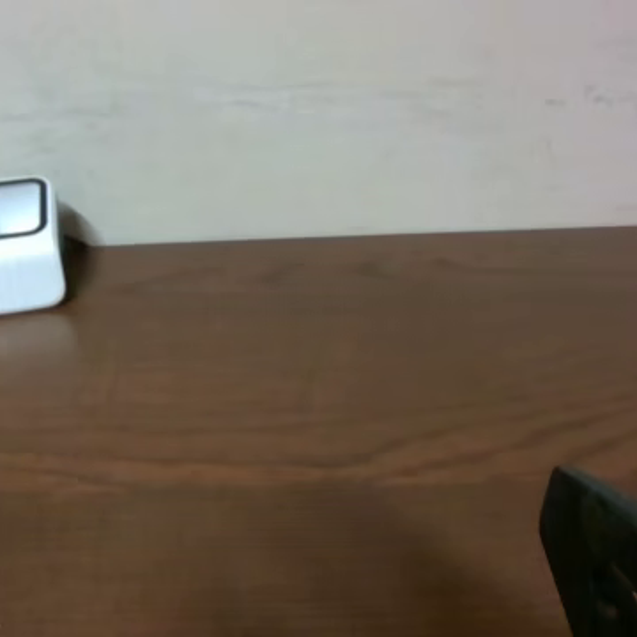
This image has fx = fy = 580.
Distance from the fingertips to the small white box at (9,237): 437mm.
